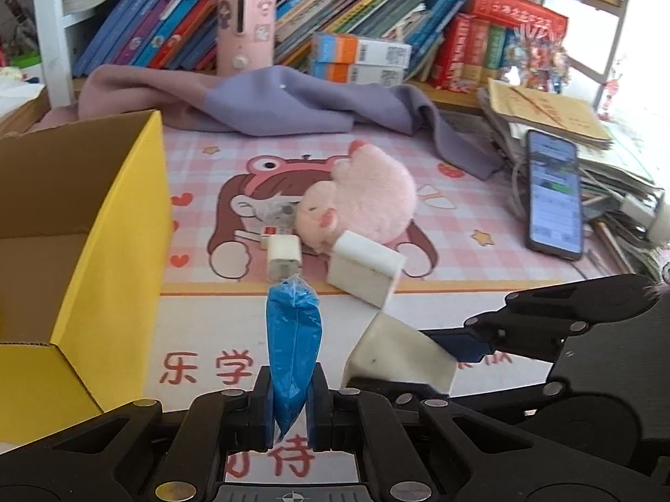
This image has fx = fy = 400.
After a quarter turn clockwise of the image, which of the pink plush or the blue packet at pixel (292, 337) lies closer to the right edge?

The pink plush

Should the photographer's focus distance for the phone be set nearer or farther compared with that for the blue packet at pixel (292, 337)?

Farther

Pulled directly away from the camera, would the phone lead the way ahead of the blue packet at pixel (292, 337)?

Yes

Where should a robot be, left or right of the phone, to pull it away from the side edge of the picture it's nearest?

Left

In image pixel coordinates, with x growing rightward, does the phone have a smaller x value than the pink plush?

No

